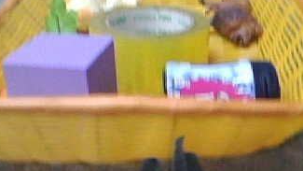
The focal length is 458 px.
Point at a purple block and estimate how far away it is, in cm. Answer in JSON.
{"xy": [59, 65], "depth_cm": 30.0}
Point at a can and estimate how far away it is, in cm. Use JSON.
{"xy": [222, 81], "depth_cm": 31.1}
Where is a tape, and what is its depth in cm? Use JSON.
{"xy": [149, 45], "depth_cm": 37.0}
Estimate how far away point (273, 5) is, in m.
0.478
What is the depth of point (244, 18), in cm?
47.9
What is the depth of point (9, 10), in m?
0.472
